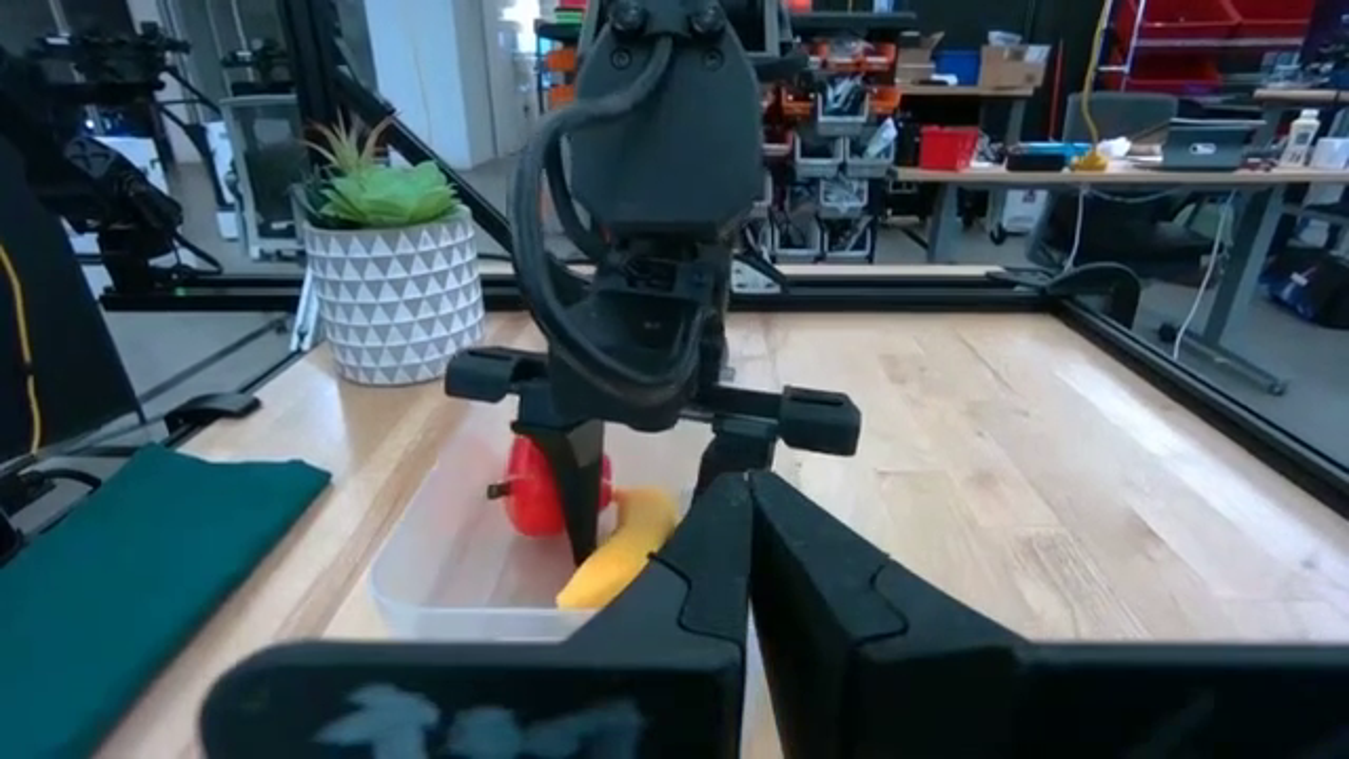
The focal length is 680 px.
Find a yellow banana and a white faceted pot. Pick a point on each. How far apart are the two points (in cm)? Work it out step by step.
Yellow banana: pixel (648, 513), depth ≈ 34.4 cm
White faceted pot: pixel (395, 283), depth ≈ 52.6 cm
Gap in the image plane ≈ 24.9 cm
Depth gap = 52.6 − 34.4 = 18.2 cm
Straight-line distance = √(gap in the image plane² + depth gap²) = √(24.9² + 18.2²) = 30.8 cm
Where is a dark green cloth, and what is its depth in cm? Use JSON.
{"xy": [114, 587], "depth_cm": 32.4}
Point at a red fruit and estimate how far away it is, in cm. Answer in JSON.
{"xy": [532, 485], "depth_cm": 35.4}
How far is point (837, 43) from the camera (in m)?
2.147
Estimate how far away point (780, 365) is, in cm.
59.7
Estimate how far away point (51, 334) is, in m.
2.061
